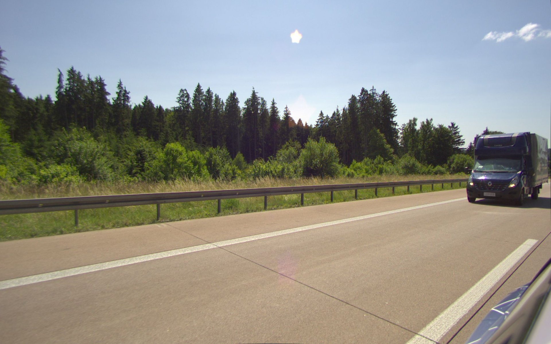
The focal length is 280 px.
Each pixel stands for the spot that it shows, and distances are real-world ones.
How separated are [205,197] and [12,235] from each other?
4577mm

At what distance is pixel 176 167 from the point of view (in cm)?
2943

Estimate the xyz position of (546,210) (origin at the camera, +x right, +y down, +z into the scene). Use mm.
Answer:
(10181, 1485, 10568)

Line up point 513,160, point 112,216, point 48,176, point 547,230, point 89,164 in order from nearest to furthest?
point 547,230 < point 112,216 < point 513,160 < point 48,176 < point 89,164

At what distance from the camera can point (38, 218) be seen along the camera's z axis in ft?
25.9

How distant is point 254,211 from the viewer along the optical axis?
9.86 metres

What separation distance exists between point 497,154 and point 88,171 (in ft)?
94.4

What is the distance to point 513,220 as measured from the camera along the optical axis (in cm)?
848

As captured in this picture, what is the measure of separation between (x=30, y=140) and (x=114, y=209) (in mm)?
46577

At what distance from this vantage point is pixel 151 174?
2838 cm

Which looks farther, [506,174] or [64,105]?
[64,105]

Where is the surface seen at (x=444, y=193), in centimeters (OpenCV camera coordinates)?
(1067, 147, 1757)

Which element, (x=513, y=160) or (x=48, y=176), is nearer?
(x=513, y=160)

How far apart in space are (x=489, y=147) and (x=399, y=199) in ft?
16.3

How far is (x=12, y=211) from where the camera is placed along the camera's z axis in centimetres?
615

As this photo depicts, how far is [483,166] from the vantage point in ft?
44.7

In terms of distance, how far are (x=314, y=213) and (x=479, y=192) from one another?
28.6 feet

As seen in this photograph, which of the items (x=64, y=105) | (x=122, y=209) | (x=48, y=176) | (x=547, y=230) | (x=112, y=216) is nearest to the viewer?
(x=547, y=230)

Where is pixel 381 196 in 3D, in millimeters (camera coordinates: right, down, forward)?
(5822, 1430, 15131)

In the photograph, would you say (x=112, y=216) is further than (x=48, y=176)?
No

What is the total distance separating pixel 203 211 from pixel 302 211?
334 centimetres

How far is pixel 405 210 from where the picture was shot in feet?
33.1

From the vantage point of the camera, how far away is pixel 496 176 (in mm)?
12559
